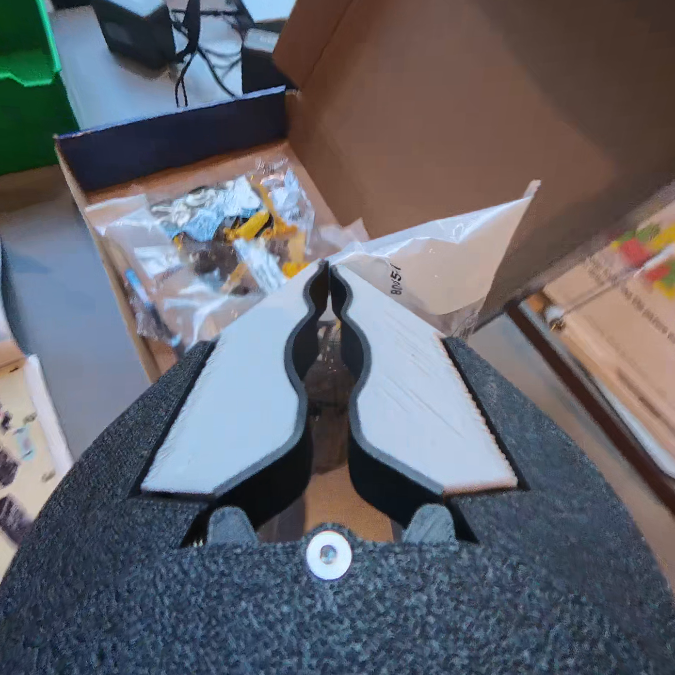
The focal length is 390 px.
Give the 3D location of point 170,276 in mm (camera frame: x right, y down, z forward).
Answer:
(-132, -50, 304)

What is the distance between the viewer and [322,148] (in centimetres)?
39.4

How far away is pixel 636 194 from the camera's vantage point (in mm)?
228

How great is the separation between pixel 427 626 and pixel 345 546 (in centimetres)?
1.3

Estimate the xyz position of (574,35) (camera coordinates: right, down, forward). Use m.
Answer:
(0.147, -0.188, 0.229)

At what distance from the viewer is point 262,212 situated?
1.132 ft

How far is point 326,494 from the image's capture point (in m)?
0.33

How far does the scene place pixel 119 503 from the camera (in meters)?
0.06

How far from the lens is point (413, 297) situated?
0.14 meters

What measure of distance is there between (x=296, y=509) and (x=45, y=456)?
0.19 metres

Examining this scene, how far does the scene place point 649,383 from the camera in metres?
0.32

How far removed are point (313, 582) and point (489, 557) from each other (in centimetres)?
2.3

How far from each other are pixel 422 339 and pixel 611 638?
61 millimetres

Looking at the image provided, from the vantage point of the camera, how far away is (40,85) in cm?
29.7

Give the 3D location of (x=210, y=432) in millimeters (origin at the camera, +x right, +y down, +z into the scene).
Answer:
(-24, 17, 74)

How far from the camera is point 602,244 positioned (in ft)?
0.77

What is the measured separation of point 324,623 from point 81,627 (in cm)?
2.8
